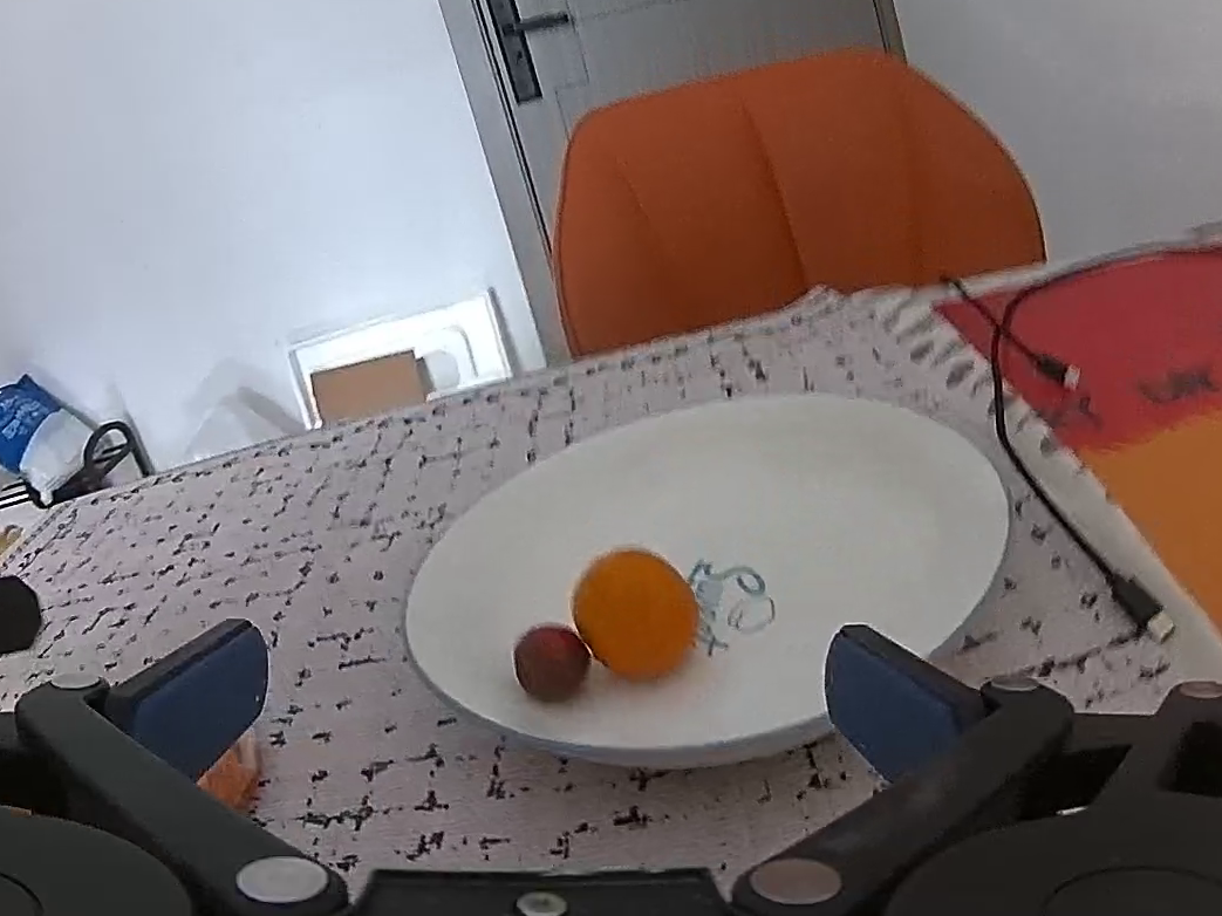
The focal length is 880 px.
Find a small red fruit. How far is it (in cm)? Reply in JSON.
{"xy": [552, 664], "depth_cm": 26.6}
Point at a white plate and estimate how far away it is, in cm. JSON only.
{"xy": [868, 466], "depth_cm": 31.7}
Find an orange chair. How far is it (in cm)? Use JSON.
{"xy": [798, 197], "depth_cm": 81.3}
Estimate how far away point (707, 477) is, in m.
0.356
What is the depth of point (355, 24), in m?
1.614
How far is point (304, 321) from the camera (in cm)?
185.7
